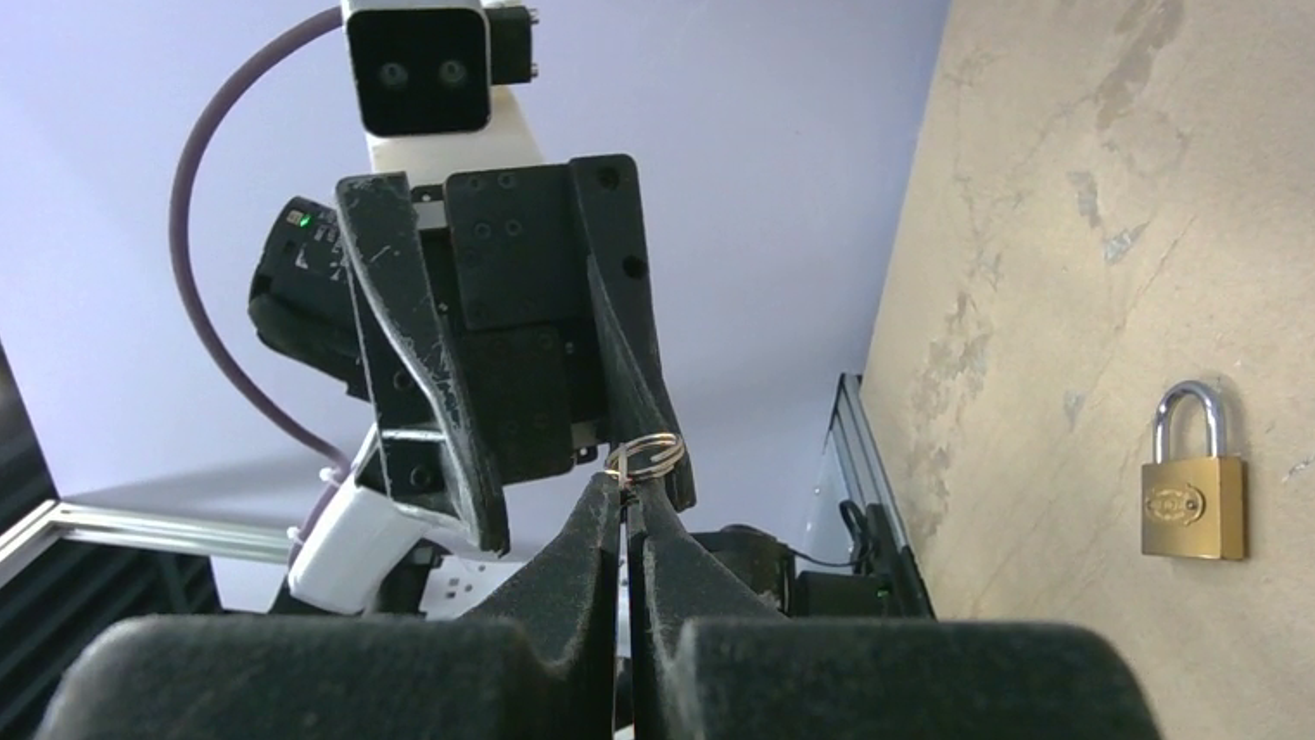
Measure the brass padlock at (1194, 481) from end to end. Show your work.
Actual span ≈ 5.7 cm
Edge pixels: (1194, 382), (1194, 555)
Span in the image = 555 − 382 = 173 px
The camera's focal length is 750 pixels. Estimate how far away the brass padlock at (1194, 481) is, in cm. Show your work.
Distance from the camera = focal length × actual span / span in the image = 750 × 5.7 / 173 = 24.7 cm
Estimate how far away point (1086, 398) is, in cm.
31.5
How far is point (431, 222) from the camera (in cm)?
22.9
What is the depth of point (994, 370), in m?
0.410
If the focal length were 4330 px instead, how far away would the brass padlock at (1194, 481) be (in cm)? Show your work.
Distance from the camera = focal length × actual span / span in the image = 4330 × 5.7 / 173 = 142.7 cm
